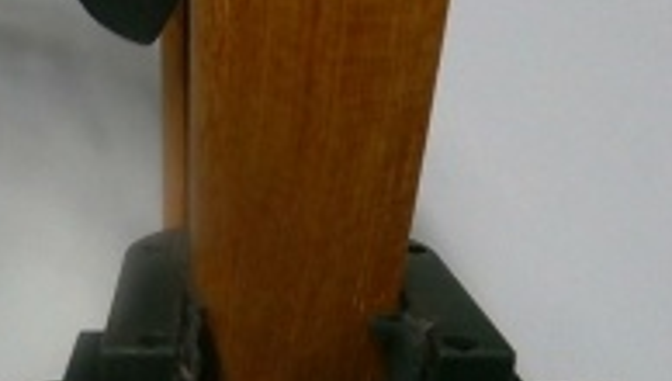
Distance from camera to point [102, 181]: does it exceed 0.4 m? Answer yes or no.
no
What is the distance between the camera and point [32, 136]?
0.255 m
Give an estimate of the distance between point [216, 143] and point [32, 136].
0.205 m
